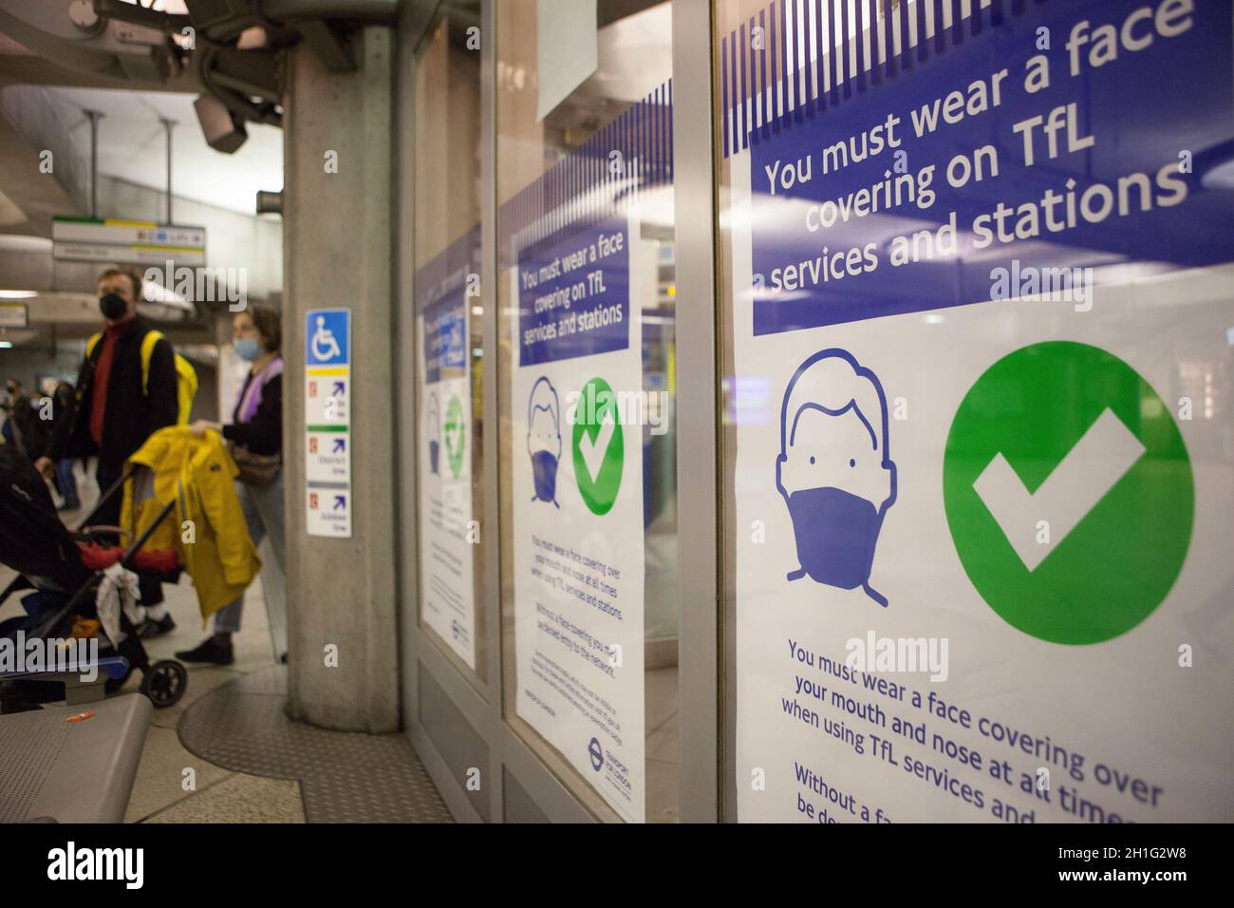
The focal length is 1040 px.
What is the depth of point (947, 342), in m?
1.68
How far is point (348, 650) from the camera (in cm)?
392.8
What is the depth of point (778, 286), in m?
1.91
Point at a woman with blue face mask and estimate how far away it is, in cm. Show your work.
Pixel: (252, 464)
Opposite edges: (230, 662), (267, 309)
Span in the image = √((267 − 230)² + (662 − 309)²) = 355 px
Actual span ≈ 159.6 cm
Distance from the camera = focal length × actual span ÷ span in the image = 1040 × 159.6 ÷ 355 = 467.6 cm
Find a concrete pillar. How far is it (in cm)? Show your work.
Pixel: (357, 284)
Opposite edges: (346, 729), (357, 37)
Span in the image = √((357 − 346)² + (729 − 37)²) = 692 px
Actual span ≈ 260.9 cm
Distance from the camera = focal length × actual span ÷ span in the image = 1040 × 260.9 ÷ 692 = 392.1 cm
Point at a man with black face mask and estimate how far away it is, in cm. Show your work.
Pixel: (119, 404)
Opposite edges: (119, 268), (143, 633)
Span in the image = √((143 − 119)² + (633 − 268)²) = 366 px
Actual span ≈ 162.0 cm
Distance from the camera = focal length × actual span ÷ span in the image = 1040 × 162.0 ÷ 366 = 460.3 cm
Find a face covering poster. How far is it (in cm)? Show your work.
Pixel: (579, 504)
Opposite edges: (574, 227), (624, 816)
Span in the image = √((624 − 574)² + (816 − 227)²) = 591 px
Actual span ≈ 138.4 cm
Distance from the camera = focal length × actual span ÷ span in the image = 1040 × 138.4 ÷ 591 = 243.5 cm
